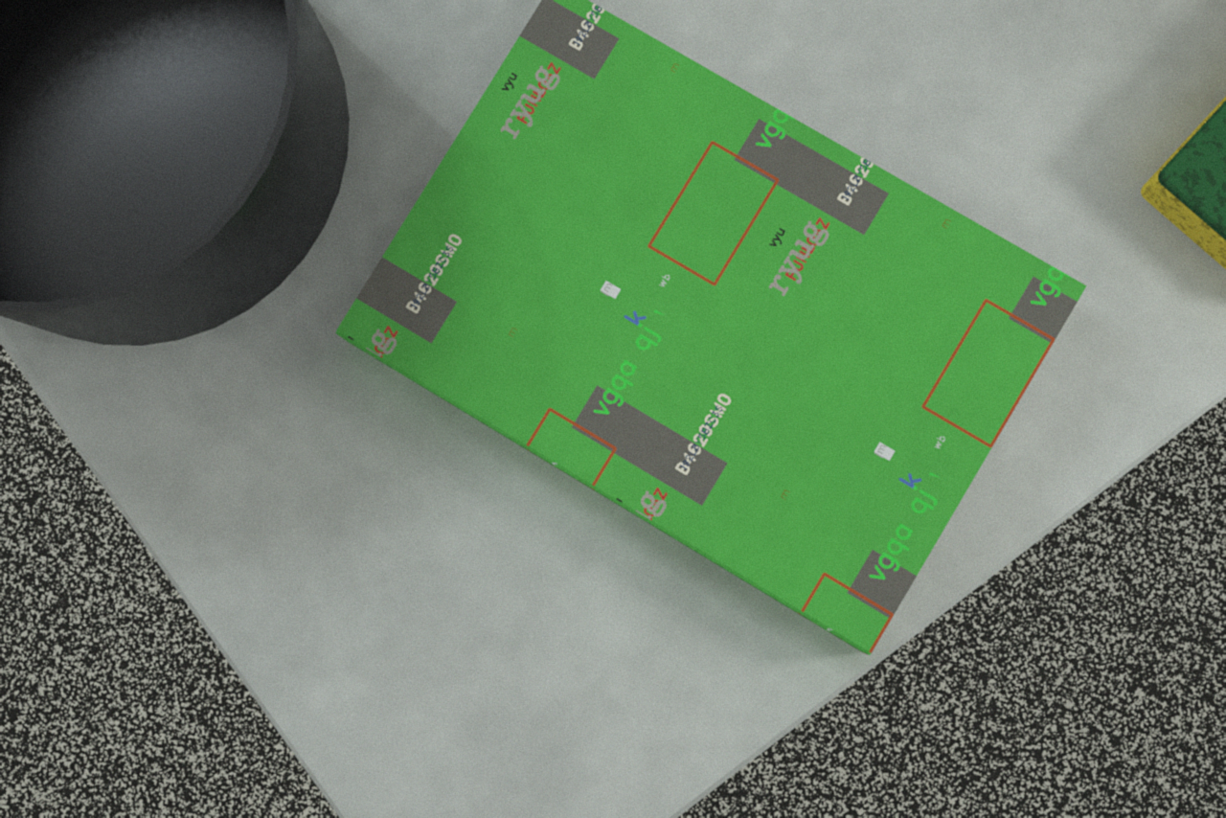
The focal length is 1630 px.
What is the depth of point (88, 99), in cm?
62.1
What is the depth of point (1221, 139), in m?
0.58
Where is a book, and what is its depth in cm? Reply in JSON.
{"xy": [712, 316], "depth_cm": 58.3}
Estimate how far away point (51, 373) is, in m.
0.61
